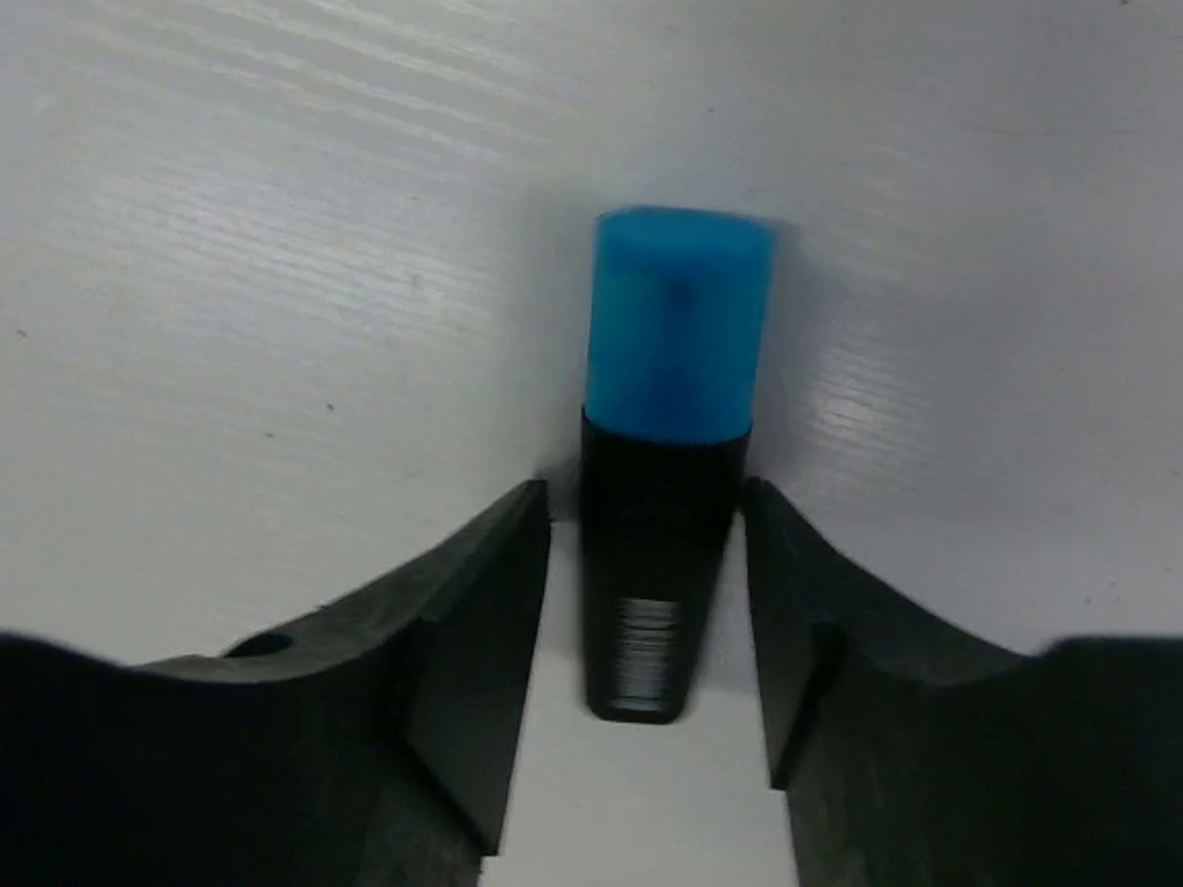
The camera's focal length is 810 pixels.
Question: Wider than 1 cm? I mean the blue-capped highlighter at <682, 276>.
Answer: yes

